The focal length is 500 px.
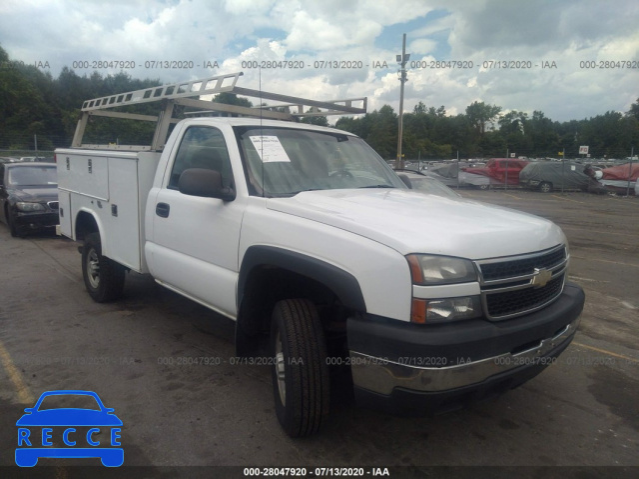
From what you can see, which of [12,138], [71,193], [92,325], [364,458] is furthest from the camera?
[12,138]

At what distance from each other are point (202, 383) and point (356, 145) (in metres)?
2.47

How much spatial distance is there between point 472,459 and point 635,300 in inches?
182

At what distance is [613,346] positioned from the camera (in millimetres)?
4824

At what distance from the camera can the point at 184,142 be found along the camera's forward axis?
4.39 meters

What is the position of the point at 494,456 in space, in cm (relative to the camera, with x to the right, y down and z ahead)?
(106, 131, 301)

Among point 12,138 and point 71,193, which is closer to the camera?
point 71,193

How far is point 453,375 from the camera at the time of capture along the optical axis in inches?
96.7

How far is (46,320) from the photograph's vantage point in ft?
17.4

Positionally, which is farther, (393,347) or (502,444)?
(502,444)

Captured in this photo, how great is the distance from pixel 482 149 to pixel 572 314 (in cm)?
5416

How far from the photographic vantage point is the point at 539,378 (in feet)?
13.4

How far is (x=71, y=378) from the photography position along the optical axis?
3.94 meters

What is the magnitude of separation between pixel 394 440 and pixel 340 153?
7.61ft

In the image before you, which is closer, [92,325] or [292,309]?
[292,309]

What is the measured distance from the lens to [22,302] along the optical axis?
5.95 metres

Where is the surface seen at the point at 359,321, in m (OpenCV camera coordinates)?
(0.21, 0.42, 2.56)

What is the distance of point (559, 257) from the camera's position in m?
3.15

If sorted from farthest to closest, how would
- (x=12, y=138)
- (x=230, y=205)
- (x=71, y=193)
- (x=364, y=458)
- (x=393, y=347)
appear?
(x=12, y=138)
(x=71, y=193)
(x=230, y=205)
(x=364, y=458)
(x=393, y=347)

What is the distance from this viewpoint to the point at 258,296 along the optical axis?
3.41 metres

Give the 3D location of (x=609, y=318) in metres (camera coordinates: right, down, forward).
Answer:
(3.29, 0.90, 5.64)

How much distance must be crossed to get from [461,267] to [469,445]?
51.8 inches

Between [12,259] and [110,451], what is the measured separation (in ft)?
21.9
